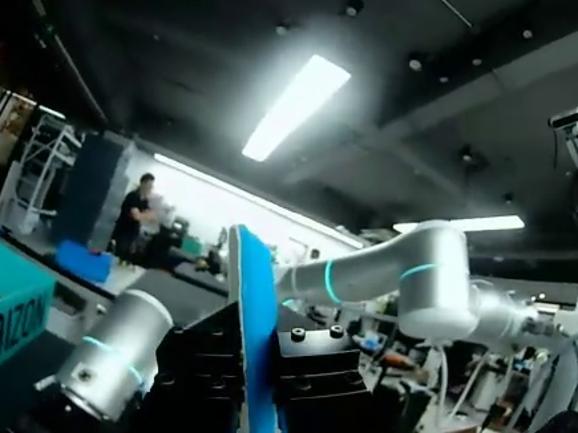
> How far are the spot at (145, 377) and the spot at (424, 230) from each other in m?
~0.47 metres
> Find the distance between the spot at (145, 377) and the camera. Answer in m.
~0.31 metres
> The spot at (424, 230) vs the spot at (319, 223), which is nearer the lens?
The spot at (424, 230)
> How far into the scene is the spot at (346, 71), counting from the camera in m?
~1.50 metres
